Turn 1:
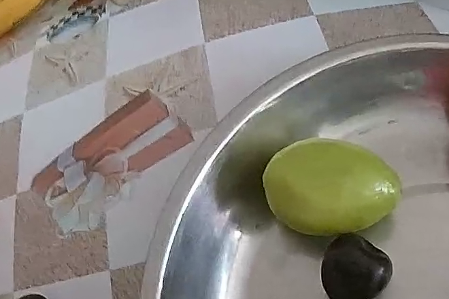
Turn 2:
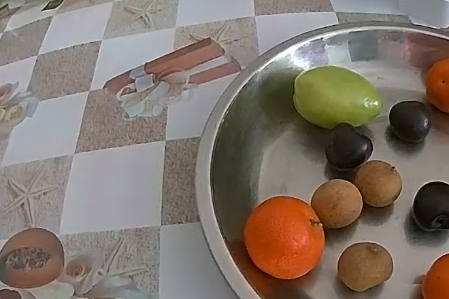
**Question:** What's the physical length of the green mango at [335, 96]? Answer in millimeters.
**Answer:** I'd say 54 millimeters.

